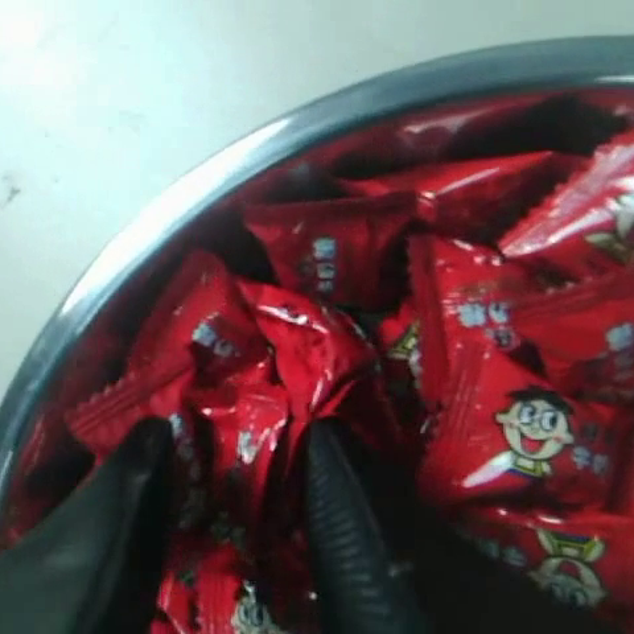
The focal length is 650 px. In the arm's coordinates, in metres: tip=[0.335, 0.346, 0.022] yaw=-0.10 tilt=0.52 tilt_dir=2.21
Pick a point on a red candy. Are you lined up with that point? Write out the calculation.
Red candy: at (593, 225)
Spot straight below the gripper: (255, 452)
Error right in the picture ≈ 0.059 m
Error up in the picture ≈ 0.044 m
Picture right, in the arm's axes = (cos(yaw), sin(yaw)) = (cos(-0.10), sin(-0.10)) = (0.995, -0.100)
Picture up, in the arm's axes = (-sin(yaw), cos(yaw)) = (0.100, 0.995)
Move = error right * picture right + error up * picture up = 0.059 * (0.995, -0.100) + 0.044 * (0.100, 0.995) = (0.063, 0.038) m
New position = tip + move = (0.335, 0.346) + (0.063, 0.038) = (0.398, 0.384) m
Length of the move = sqrt(0.063^2 + 0.038^2) = 0.074 m
Lined up (within 0.02 m)? 0.074 >= 0.02, so no
